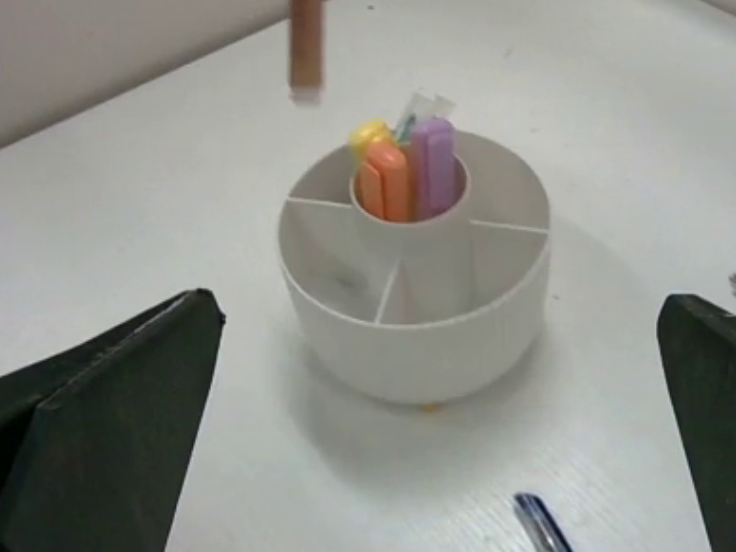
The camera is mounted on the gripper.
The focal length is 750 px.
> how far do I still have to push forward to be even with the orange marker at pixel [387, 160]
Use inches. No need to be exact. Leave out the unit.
7
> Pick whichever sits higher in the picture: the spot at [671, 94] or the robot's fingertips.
the spot at [671, 94]
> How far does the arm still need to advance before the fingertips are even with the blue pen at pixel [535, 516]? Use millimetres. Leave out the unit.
43
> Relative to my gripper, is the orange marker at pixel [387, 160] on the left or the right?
left
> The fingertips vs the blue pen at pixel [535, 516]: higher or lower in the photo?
higher
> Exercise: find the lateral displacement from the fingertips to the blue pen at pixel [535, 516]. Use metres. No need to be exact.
right: 0.05
